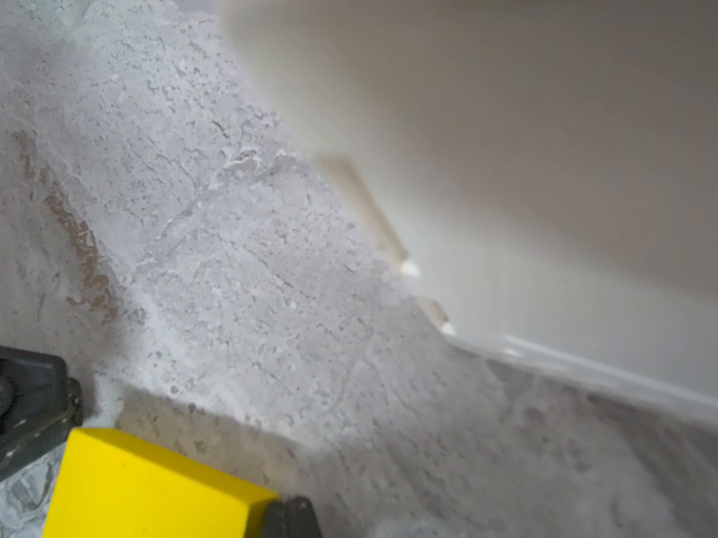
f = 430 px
10 centimeters: is the point at <5, 183> farther than that from the camera? Write 1 for yes and 0 for no.
=> 1
Distance from the yellow head block seen at <154, 527> to the point at <485, 428>?
=> 7.4 centimeters
Which of the yellow head block seen at <154, 527> and the point at <192, 180> is the camera farther from?
=> The point at <192, 180> is the more distant one.
Tell me how far into the scene the point at <485, 428> sits, measured from the camera.
=> 9.2 centimeters or so.
The point at <491, 531> or the point at <307, 238>, farther from camera?
=> The point at <307, 238> is the more distant one.
How far away from the viewer does the point at <179, 167> sit?
=> 14.4 centimeters or so.
